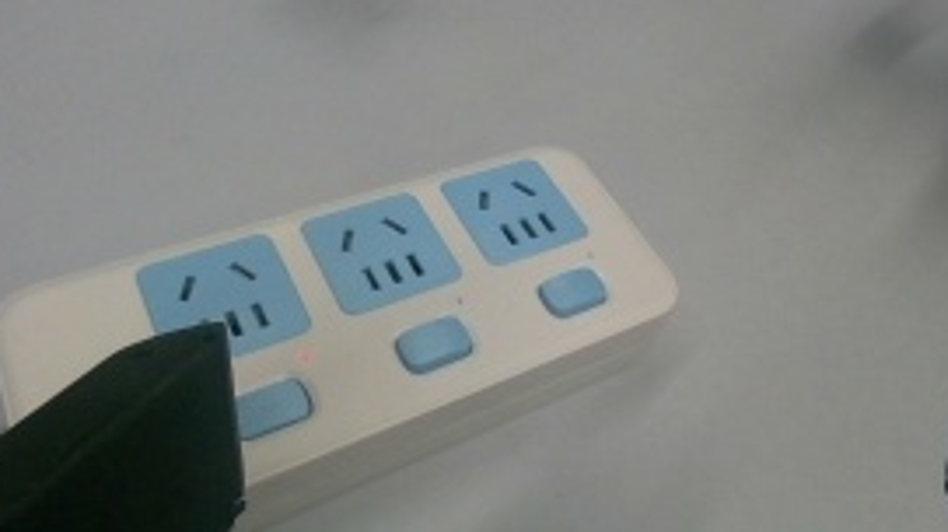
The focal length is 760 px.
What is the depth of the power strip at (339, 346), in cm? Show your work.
Physical span ≈ 7.4 cm
Edges: (303, 211), (375, 474)
Apparent span = sqrt((375 - 303)^2 + (474 - 211)^2) = 273 px
Depth = focal length * physical span / apparent span = 760 * 7.4 / 273 = 20.6 cm
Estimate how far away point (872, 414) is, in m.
0.240
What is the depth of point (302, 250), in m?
0.202
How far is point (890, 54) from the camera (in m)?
0.367
